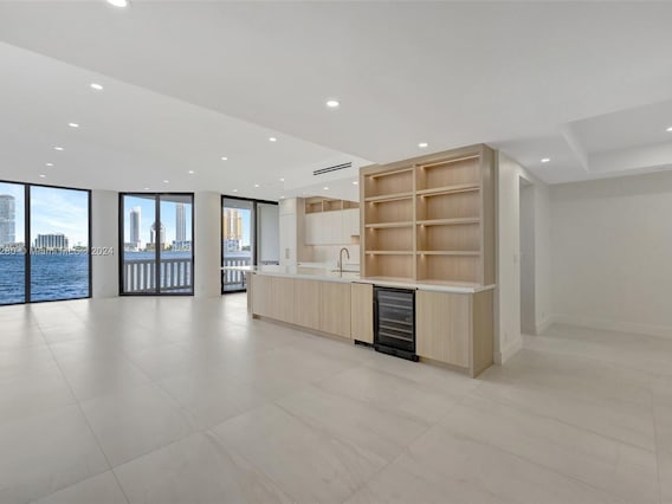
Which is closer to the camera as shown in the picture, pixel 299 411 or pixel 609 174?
pixel 299 411

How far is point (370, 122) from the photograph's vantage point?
2990 mm

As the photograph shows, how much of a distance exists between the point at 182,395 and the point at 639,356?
521 centimetres

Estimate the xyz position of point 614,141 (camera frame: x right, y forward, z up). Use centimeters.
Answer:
(372, 419, 147)

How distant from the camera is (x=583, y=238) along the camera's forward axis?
5.44 metres

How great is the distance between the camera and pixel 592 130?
3.84 m

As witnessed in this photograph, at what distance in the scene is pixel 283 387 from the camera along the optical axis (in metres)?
3.05

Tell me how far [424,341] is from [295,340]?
194cm

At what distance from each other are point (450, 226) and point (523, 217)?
6.10ft

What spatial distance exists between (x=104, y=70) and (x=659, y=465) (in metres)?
4.36

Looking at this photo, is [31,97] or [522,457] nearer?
[522,457]

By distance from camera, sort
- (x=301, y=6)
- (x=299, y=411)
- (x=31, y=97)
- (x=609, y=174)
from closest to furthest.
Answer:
(x=301, y=6) < (x=299, y=411) < (x=31, y=97) < (x=609, y=174)

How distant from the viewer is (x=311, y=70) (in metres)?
2.11

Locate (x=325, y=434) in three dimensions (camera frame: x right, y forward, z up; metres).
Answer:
(-0.07, 2.27, -1.30)

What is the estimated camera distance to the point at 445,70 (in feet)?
6.89

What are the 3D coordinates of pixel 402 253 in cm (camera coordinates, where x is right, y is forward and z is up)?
(93, 440, -3)

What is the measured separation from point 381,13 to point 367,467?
8.28 feet

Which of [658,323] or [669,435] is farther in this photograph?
[658,323]

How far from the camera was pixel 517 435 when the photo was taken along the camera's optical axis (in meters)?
2.24

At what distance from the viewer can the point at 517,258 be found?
14.0ft

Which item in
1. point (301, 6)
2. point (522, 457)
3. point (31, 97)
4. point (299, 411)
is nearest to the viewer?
point (301, 6)

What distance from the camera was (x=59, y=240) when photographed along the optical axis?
8.20m

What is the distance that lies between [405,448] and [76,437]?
2.29 metres
